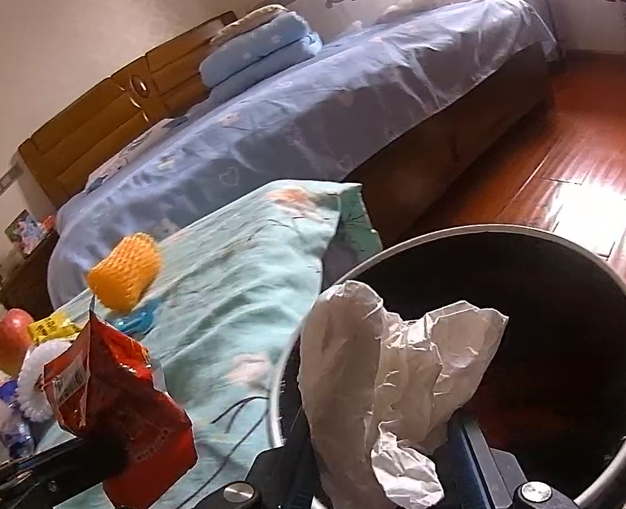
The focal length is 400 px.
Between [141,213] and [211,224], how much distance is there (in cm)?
28.0

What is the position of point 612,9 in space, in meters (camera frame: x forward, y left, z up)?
(1.423, -1.494, 1.441)

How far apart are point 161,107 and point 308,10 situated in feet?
3.652

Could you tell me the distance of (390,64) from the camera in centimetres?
87.6

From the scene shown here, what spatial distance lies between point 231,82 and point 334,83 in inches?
43.31

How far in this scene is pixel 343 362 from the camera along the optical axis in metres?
0.087

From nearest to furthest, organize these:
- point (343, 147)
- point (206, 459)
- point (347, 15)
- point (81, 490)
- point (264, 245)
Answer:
point (81, 490), point (206, 459), point (264, 245), point (343, 147), point (347, 15)

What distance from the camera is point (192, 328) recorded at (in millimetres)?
275

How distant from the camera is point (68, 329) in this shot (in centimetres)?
37.0

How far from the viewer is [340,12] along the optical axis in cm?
201.4

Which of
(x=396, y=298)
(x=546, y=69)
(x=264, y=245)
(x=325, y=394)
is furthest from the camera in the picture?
(x=546, y=69)

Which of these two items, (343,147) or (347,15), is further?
(347,15)

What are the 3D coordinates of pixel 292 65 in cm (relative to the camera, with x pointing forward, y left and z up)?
(168.2, 12.1, 85.8)

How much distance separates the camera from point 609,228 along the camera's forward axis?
0.764m

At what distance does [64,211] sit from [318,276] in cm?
203.1

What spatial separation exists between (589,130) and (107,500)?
1.578m

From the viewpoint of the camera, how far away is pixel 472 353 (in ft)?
0.319

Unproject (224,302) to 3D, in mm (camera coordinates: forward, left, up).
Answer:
(275, 62, -32)

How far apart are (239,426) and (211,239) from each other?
9.53 inches

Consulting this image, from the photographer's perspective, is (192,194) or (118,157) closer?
(192,194)

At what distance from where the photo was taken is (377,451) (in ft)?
0.271

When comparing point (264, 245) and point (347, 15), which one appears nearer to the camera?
point (264, 245)

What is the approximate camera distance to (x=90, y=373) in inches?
5.41
